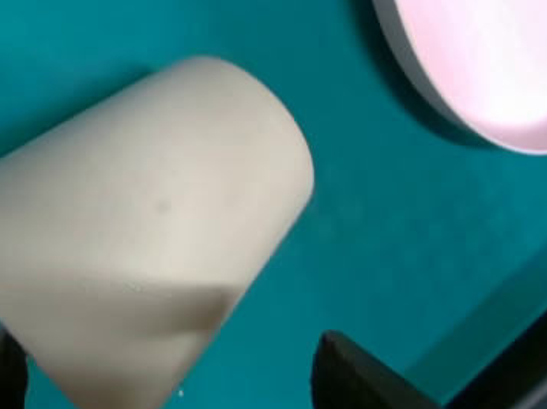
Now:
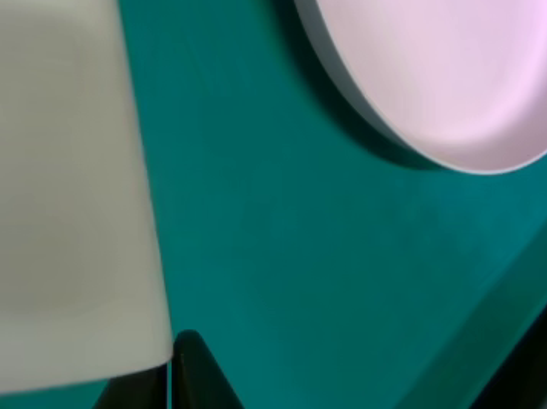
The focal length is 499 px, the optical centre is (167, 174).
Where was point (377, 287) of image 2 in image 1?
[420, 245]
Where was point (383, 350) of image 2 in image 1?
[419, 302]
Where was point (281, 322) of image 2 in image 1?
[334, 261]
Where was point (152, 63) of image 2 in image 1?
[251, 21]
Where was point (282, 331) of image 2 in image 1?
[334, 269]
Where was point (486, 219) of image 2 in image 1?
[525, 201]
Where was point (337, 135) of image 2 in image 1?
[400, 104]
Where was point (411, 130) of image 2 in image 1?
[466, 109]
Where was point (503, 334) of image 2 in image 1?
[530, 305]
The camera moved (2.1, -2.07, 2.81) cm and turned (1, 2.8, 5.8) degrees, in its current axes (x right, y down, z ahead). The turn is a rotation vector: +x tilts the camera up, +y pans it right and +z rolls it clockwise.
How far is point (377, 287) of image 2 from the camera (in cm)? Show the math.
In image 1: (420, 245)
Lens distortion: small
With the camera's turn undone = (420, 245) rotated by (-1, -2.8, -5.8) degrees = (397, 228)
Shift in y = 228 - 287 = -59 px
Pixels from centre = 228 - 174 = 54 px
Depth = (focal length * move down - pixels from centre * move ahead) / shift = (499 * (-2.07) - 54 * 2.81) / (-59) = (-1032.93 - 151.74) / (-59) = -1184.67 / (-59) = 20.1 cm
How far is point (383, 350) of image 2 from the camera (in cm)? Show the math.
In image 1: (419, 302)
Lens distortion: small
With the camera's turn undone = (419, 302) rotated by (-1, -2.8, -5.8) degrees = (402, 284)
Shift in y = 284 - 350 = -66 px
Pixels from centre = 284 - 174 = 110 px
Depth = (focal length * move down - pixels from centre * move ahead) / shift = (499 * (-2.07) - 110 * 2.81) / (-66) = (-1032.93 - 309.1) / (-66) = -1342.03 / (-66) = 20.3 cm
